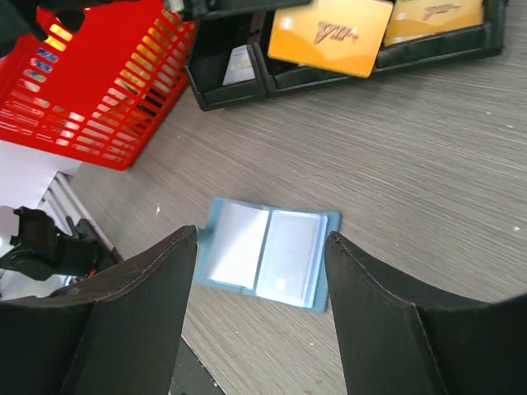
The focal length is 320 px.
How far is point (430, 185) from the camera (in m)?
0.30
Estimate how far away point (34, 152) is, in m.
0.70
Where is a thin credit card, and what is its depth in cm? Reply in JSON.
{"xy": [330, 34], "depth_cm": 24.6}
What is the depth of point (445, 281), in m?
0.27
